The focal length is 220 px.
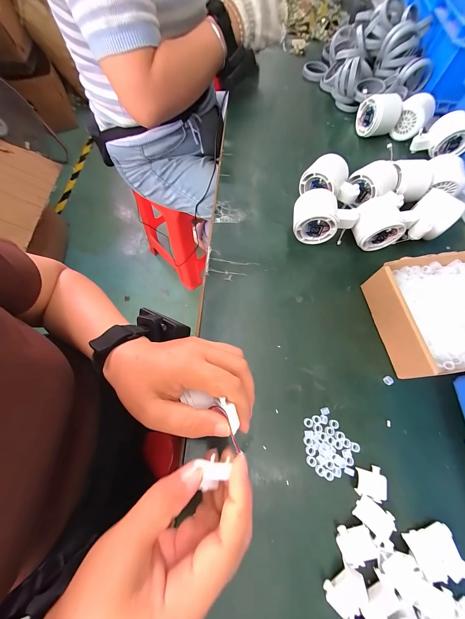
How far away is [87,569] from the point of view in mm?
135

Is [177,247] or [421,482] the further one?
[177,247]

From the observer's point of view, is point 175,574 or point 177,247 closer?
point 175,574

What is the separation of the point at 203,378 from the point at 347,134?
0.573m

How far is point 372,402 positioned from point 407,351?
0.072m

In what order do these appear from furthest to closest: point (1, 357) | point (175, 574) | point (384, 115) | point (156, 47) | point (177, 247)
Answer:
1. point (177, 247)
2. point (384, 115)
3. point (156, 47)
4. point (1, 357)
5. point (175, 574)

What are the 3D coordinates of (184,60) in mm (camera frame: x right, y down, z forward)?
(-81, -419, 373)

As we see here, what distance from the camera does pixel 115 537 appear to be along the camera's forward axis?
13.7cm

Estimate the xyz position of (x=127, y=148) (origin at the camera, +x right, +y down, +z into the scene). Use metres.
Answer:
(-0.264, -0.406, 0.557)

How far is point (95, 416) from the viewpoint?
0.977 ft

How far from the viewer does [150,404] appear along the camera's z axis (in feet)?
0.557

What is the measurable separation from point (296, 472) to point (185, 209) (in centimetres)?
66.1

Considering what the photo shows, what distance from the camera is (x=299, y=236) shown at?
0.322m

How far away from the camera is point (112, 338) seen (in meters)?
0.223

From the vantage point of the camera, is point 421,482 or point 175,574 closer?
point 175,574

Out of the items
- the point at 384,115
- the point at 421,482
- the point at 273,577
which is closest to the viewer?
the point at 273,577

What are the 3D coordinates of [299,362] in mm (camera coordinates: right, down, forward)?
(81, 64, 268)

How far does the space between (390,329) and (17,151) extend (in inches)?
50.11

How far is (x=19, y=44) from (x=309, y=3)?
59.72 inches

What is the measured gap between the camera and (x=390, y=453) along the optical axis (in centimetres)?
23.5

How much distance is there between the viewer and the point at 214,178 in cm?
57.9

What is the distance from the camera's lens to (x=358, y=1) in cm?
68.1

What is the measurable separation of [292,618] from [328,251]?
39.3 cm
